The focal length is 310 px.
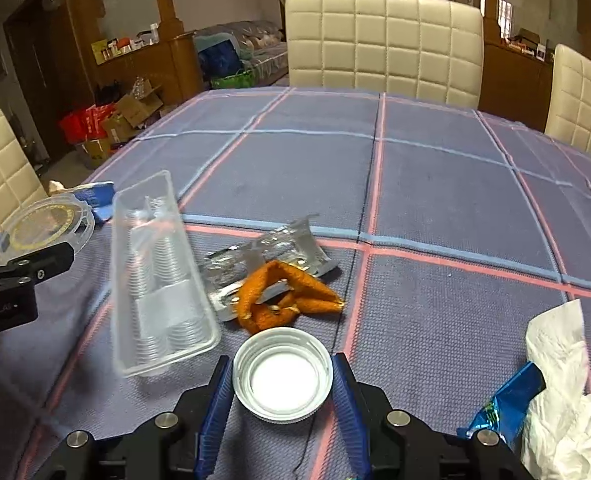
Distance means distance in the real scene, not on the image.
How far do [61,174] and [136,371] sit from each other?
3294mm

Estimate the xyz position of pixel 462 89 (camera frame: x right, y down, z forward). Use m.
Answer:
(0.332, -0.313, 0.495)

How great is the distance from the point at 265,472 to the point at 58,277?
21.3 cm

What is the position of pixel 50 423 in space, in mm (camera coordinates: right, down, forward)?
(-138, 97, 106)

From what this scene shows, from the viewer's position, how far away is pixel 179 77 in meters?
1.905

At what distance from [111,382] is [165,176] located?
0.553 ft

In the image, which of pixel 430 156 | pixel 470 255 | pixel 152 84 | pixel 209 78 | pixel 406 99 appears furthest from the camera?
pixel 209 78

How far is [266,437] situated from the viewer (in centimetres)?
11.0

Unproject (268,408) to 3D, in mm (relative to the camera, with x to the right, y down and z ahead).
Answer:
(-10, 66, 108)

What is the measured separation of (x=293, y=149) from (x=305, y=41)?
0.396 m

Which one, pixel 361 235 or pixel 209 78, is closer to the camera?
pixel 361 235

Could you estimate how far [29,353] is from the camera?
0.457 feet

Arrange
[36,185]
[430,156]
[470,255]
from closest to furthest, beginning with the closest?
1. [470,255]
2. [430,156]
3. [36,185]

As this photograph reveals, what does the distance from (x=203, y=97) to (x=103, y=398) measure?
0.516 meters

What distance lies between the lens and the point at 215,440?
0.074 meters

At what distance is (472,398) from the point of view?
4.49 inches

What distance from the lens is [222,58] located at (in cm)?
231.0

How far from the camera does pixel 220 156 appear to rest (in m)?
0.299

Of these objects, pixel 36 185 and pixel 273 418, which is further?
pixel 36 185

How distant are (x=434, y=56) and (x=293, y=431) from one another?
64.4 centimetres

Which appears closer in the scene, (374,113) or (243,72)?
(374,113)

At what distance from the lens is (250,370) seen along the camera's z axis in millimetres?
118

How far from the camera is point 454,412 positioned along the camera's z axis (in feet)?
0.362
